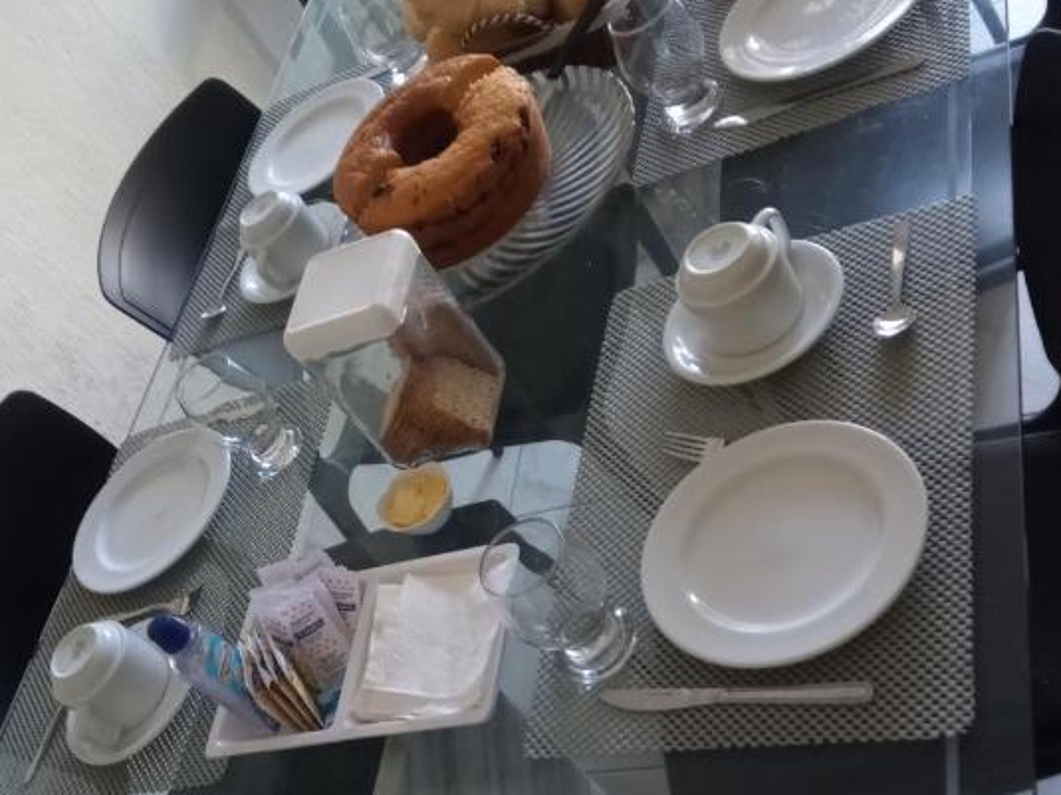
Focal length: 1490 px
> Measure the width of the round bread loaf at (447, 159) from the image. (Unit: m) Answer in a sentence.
Side to side, the width of the round bread loaf at (447, 159) is about 0.21m.
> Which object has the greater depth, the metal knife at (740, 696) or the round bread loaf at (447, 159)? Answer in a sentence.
Of the metal knife at (740, 696) and the round bread loaf at (447, 159), the one with the larger depth is the round bread loaf.
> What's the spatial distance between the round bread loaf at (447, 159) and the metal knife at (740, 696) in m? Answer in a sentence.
Measured in 3D, the distance from the round bread loaf at (447, 159) to the metal knife at (740, 696) is 0.62m.
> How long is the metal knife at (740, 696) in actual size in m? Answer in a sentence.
Taking its longest dimension, the metal knife at (740, 696) measures about 0.19m.
